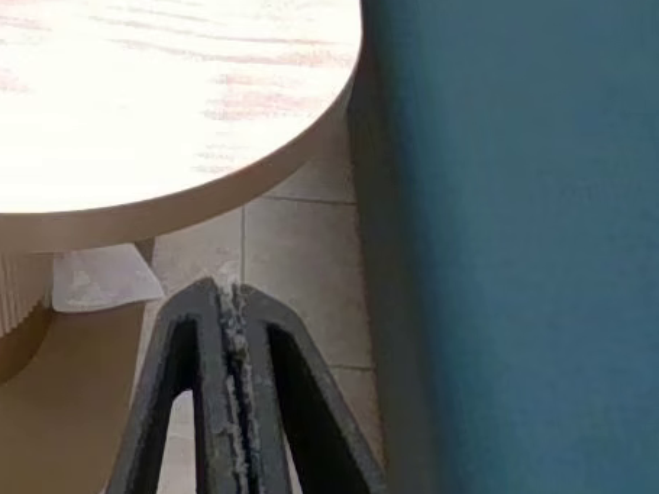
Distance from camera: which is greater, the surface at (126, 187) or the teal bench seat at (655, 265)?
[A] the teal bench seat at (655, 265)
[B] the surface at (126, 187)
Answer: [A] the teal bench seat at (655, 265)
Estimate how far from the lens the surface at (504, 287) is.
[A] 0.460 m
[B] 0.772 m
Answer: [B] 0.772 m
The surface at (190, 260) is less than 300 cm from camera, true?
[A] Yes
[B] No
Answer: [A] Yes
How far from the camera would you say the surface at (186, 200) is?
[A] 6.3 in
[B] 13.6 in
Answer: [B] 13.6 in
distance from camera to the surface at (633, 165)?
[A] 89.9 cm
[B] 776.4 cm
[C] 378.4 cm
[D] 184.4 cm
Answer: [A] 89.9 cm
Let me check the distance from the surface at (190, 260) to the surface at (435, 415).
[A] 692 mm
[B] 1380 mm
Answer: [A] 692 mm
